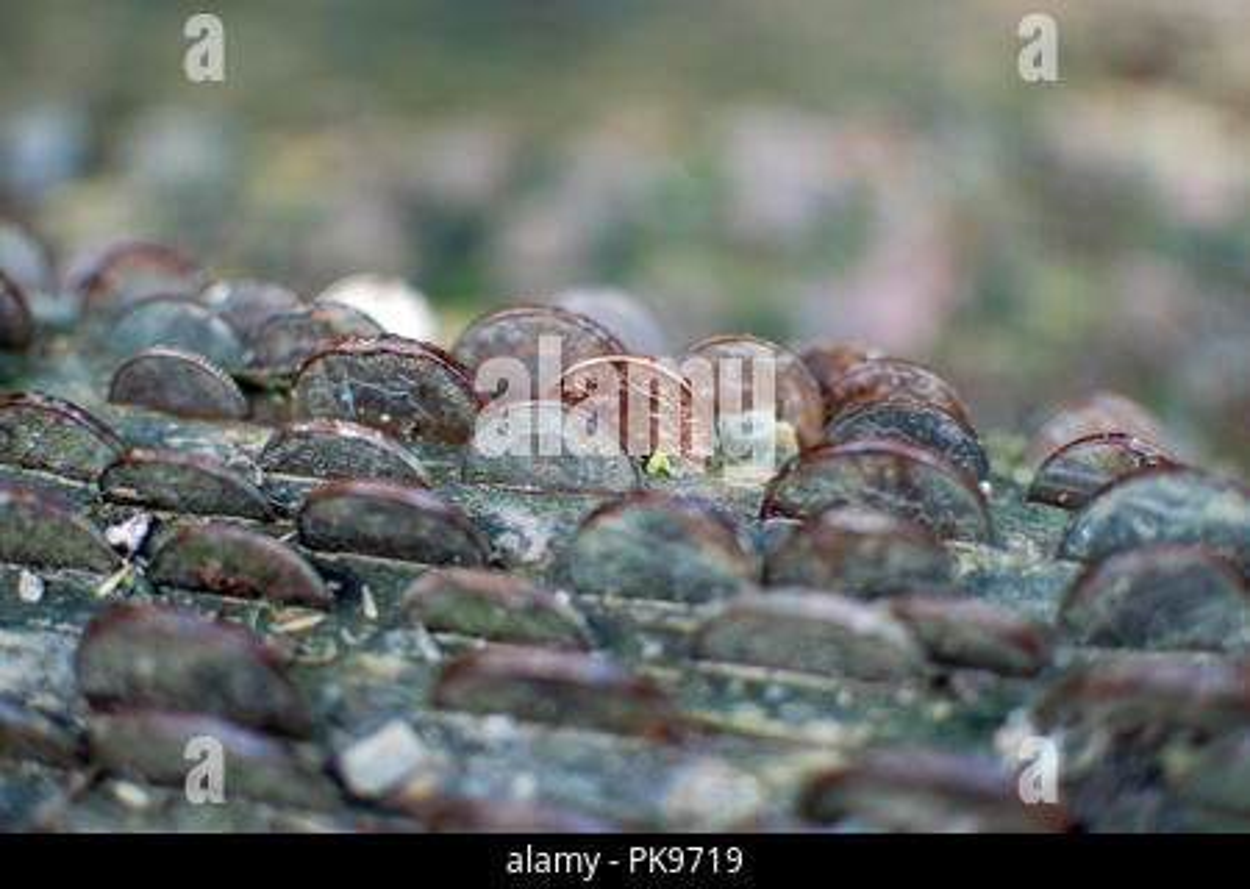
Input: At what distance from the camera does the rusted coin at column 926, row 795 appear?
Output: 16.0 cm
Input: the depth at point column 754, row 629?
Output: 17.9 cm
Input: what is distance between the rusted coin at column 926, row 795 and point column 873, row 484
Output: 4.6 cm
